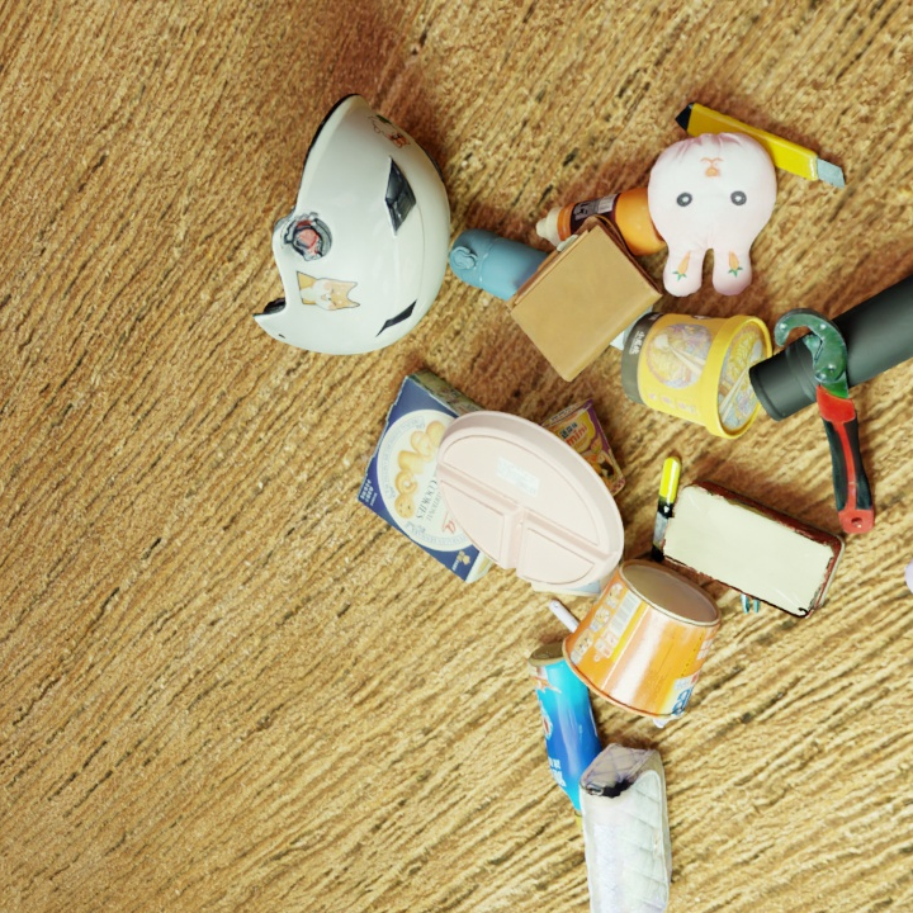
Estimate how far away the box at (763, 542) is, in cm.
116.7
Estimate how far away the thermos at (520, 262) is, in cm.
121.1
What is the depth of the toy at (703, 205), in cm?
110.8
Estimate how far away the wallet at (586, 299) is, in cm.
114.5
